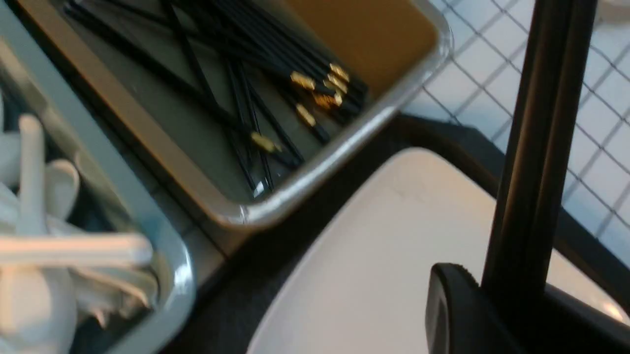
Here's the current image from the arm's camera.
How far is pixel (593, 282) from where the picture was taken? A rough figure will do. Tell me briefly.
=> Along the camera's viewing axis, pixel (593, 282) is 360 mm out.
I want to know how far pixel (179, 29) is from the camera. A rough figure will do. Tell me briefly.
=> The estimated depth of pixel (179, 29) from the camera is 386 mm.
I'm trying to tell which is farther from the camera, pixel (362, 66) or pixel (361, 248). Tell me briefly.
=> Measured from the camera, the farther of pixel (362, 66) and pixel (361, 248) is pixel (362, 66).
Compute the depth of pixel (550, 18) in camera coordinates. A rough figure will do. Tell me briefly.
=> The estimated depth of pixel (550, 18) from the camera is 83 mm.
depth of pixel (512, 338)
A rough figure will do. Tell me briefly.
=> Pixel (512, 338) is at a depth of 73 mm.
please estimate depth for pixel (64, 274)
A rough figure will do. Tell me briefly.
=> Pixel (64, 274) appears at a camera distance of 252 mm.
